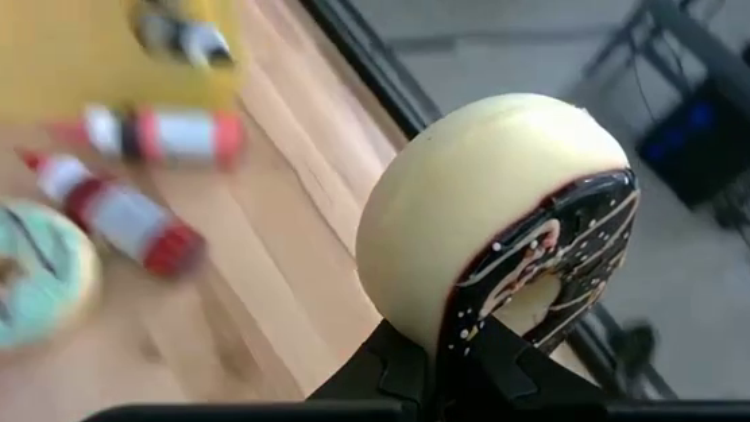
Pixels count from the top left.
Operator: Which half of the frame is the worse place to drop a tool that must not touch the red-and-white tube seen at (103, 204), right or left?
Robot: Left.
Operator: Stretching a string straight from the camera to each, which of the donut seen at (34, 262) or the pale doughnut seen at (497, 221) needs less string?
Robot: The pale doughnut.
Operator: If both were identical tools, which would look smaller to this wrist camera, the pale doughnut seen at (497, 221) or the red-and-white tube seen at (103, 204)?
Robot: The red-and-white tube.
Operator: Putting the pale doughnut seen at (497, 221) and the donut seen at (34, 262) in a lunchbox without changing their sideways order in the image, on which side does the donut seen at (34, 262) end up: left or right?
Robot: Left.
Operator: To swap the donut seen at (34, 262) and the pale doughnut seen at (497, 221), which way should someone at the camera slide the pale doughnut seen at (497, 221), left or right?
Robot: Left.
